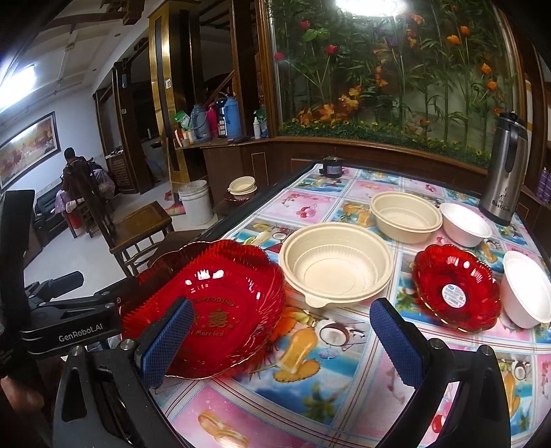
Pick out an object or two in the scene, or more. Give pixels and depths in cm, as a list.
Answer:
- table (310,406): 14.8 cm

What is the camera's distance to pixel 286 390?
163 millimetres

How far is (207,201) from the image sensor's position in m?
1.897

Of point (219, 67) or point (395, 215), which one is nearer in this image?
point (395, 215)

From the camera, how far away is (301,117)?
1.328 m

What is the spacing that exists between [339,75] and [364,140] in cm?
46.7

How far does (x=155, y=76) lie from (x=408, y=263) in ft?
8.481

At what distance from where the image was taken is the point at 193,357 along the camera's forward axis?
191mm

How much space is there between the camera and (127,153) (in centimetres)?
270.1

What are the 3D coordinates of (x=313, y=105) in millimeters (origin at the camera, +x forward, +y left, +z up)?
(1238, -223, 896)

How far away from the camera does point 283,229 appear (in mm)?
394

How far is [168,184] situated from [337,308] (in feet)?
12.021

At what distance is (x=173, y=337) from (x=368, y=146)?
1.352m

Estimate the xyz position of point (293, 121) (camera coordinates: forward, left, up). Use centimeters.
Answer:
(137.7, -9.2, 83.7)

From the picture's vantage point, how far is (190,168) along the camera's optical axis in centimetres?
196.9

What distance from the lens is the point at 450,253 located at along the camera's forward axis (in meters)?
0.258

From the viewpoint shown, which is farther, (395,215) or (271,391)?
(395,215)

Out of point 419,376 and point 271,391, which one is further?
point 271,391
